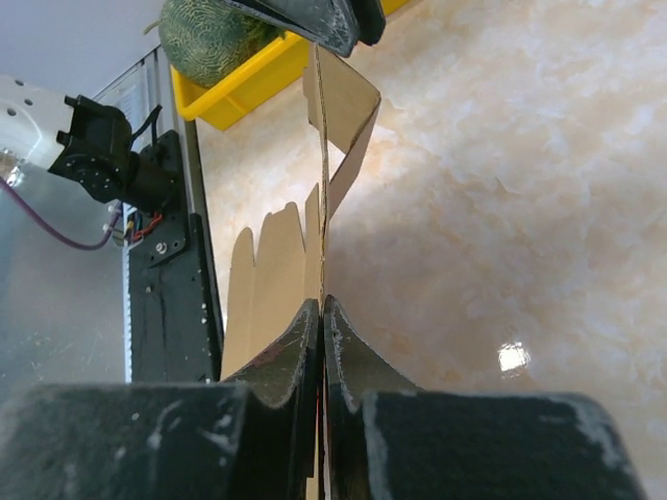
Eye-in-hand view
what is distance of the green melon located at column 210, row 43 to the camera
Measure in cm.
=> That's 45.1 cm.
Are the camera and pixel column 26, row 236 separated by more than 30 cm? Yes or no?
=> Yes.
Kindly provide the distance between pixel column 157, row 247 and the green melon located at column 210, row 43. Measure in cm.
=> 24.4 cm
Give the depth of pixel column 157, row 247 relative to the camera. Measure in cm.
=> Around 49.8 cm.
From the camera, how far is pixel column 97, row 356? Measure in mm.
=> Pixel column 97, row 356 sits about 507 mm away.
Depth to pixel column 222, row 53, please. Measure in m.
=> About 0.460 m from the camera.
